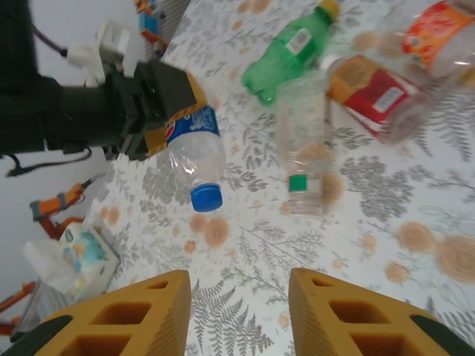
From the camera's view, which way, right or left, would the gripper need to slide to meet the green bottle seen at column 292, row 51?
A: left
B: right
B
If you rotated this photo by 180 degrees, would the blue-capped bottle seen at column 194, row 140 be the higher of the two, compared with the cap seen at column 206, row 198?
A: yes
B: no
B
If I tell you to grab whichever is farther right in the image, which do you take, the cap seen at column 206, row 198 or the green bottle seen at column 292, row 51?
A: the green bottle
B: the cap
A
